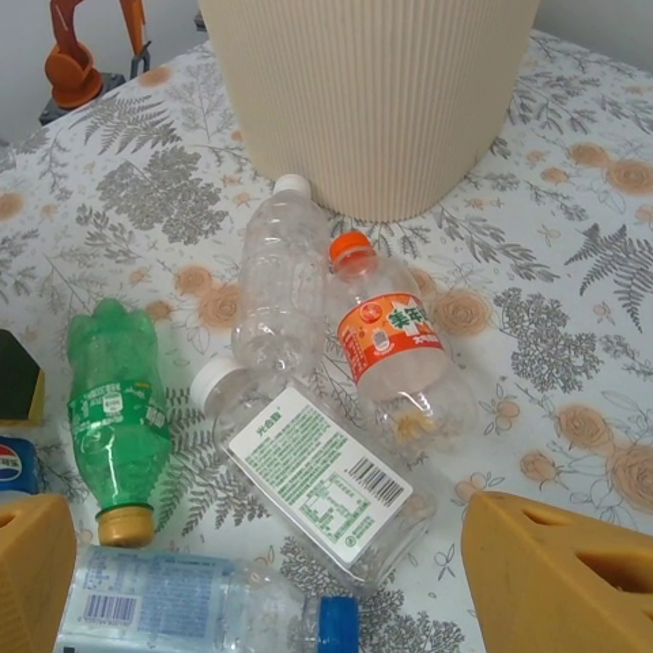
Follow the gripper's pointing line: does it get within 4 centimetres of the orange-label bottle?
no

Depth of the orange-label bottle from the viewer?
31.4 centimetres

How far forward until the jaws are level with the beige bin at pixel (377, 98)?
30.2 centimetres

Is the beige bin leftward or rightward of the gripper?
right

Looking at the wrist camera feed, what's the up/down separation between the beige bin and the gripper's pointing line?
5.1 centimetres up

